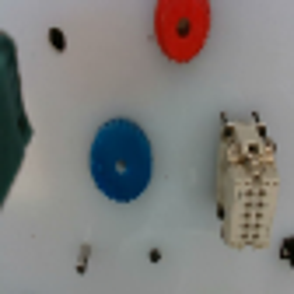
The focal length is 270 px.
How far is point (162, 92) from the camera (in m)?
0.284
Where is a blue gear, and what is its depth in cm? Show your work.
Location: (120, 159)
Edges: (120, 120), (120, 197)
Span in the image = 197 - 120 = 77 px
Real span: about 9.2 cm
Depth = focal length * real span / span in the image = 270 * 9.2 / 77 = 32.3 cm
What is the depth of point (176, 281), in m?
0.377
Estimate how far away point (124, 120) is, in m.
0.295
